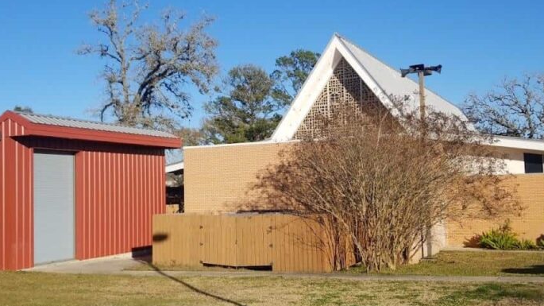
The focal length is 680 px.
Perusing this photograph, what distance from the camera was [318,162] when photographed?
16.4 m

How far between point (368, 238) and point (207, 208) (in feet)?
28.9

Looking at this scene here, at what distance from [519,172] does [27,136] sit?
16.5 m

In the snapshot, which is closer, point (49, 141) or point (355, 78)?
point (49, 141)

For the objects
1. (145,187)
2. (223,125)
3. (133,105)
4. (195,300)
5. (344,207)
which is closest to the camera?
(195,300)

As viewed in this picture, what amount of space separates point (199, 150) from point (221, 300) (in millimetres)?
12661

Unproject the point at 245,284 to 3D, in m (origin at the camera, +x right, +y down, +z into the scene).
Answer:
(-0.54, 2.70, 13.93)

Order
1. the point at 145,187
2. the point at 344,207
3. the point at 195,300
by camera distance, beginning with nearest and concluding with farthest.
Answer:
the point at 195,300 < the point at 344,207 < the point at 145,187

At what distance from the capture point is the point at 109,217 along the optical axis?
800 inches

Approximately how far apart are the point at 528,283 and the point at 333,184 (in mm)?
4910

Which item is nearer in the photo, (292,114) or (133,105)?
(292,114)

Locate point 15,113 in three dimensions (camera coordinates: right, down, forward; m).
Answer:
(-6.69, -1.04, 17.41)

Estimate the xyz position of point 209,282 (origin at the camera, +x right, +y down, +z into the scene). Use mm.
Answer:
(-1329, 2737, 14274)

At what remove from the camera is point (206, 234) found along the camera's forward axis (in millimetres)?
17726

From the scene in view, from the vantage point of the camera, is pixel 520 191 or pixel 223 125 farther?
pixel 223 125

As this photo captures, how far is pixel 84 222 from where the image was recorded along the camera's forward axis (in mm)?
19325

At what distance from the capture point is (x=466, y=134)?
17495mm

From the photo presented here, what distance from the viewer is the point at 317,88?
992 inches

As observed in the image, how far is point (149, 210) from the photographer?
22275 mm

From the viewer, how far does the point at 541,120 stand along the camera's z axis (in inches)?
2054

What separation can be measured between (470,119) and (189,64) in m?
21.6

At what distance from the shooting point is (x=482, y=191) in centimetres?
1846

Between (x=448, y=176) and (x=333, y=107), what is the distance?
5559 millimetres
